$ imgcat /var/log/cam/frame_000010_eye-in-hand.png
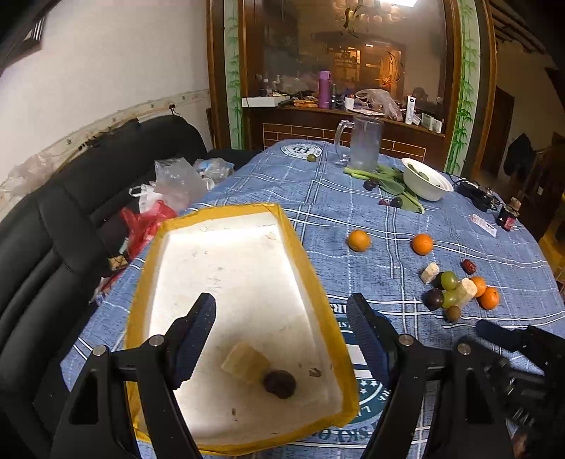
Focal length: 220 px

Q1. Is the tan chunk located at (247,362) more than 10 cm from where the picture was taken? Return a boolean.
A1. true

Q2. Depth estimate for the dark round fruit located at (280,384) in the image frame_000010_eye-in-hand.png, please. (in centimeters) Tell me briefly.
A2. About 15.5 cm.

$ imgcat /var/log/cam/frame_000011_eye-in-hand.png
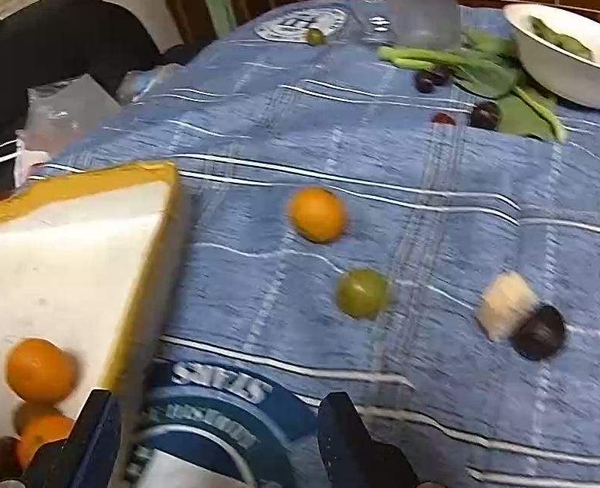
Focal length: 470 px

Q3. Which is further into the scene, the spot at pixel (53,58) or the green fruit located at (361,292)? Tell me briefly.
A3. Farther: the spot at pixel (53,58)

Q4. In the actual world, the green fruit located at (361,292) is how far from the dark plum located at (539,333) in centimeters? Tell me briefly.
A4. The distance is about 8.7 cm.

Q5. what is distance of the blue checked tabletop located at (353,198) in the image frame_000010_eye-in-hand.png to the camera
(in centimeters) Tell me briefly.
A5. It's about 42.3 cm away.

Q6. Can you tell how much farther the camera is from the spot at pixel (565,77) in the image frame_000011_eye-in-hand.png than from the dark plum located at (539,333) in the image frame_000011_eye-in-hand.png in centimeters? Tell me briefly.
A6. Around 13.9 cm deeper.

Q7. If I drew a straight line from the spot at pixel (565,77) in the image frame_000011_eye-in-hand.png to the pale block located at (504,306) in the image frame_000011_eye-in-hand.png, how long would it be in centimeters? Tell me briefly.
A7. It comes to 25.1 cm.

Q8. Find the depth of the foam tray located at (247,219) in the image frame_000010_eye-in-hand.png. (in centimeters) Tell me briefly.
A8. It's roughly 32.7 cm from the lens.

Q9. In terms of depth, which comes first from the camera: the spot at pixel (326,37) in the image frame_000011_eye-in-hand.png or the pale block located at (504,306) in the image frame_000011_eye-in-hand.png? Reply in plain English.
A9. Closer: the pale block located at (504,306) in the image frame_000011_eye-in-hand.png

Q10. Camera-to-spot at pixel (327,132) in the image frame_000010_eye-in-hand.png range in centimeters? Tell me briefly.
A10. Roughly 108.7 cm from the viewpoint.

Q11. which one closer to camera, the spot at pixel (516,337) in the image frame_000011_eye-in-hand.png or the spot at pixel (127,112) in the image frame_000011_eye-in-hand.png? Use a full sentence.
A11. I'd say the spot at pixel (516,337) in the image frame_000011_eye-in-hand.png.

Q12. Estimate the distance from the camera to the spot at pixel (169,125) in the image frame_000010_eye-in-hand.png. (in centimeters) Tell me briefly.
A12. Roughly 97.8 cm from the viewpoint.

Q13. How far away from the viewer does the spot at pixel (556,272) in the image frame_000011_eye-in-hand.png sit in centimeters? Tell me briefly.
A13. About 22.9 cm.

